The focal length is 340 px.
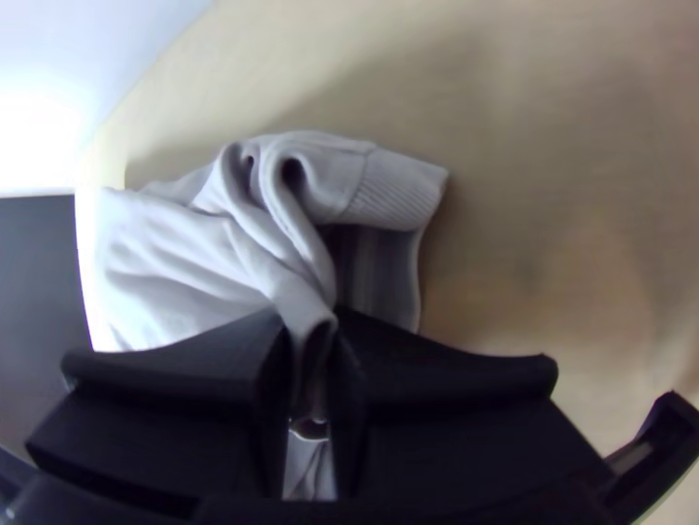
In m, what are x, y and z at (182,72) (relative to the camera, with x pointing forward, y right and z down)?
(0.161, -0.101, -0.115)

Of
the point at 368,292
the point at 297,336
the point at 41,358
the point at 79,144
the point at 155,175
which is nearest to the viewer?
the point at 297,336

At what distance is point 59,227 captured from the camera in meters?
1.164

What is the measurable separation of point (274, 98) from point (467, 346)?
0.367ft

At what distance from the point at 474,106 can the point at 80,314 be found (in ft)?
5.772

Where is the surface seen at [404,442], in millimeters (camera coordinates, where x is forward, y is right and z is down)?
(38, 7, 23)

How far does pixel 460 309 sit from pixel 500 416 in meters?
0.049

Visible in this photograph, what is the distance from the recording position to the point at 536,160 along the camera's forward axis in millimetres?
70

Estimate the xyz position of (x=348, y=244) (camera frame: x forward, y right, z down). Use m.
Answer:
(0.100, 0.000, -0.005)

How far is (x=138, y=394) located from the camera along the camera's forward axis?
1.38 inches

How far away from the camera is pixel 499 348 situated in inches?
3.27

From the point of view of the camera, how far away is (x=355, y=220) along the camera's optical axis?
0.087 m

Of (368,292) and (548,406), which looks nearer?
(548,406)

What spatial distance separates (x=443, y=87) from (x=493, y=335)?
0.068 meters

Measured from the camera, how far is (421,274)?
0.299 feet

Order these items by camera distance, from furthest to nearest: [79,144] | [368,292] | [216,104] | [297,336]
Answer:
[79,144] → [216,104] → [368,292] → [297,336]

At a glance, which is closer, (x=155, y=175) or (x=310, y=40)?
(x=310, y=40)

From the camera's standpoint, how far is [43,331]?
3.394 ft

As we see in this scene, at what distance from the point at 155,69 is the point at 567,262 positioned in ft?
0.885

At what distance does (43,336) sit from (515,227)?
176.5 centimetres

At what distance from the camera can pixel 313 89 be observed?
105mm

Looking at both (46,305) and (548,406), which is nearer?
(548,406)

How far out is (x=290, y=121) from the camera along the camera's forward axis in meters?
0.114
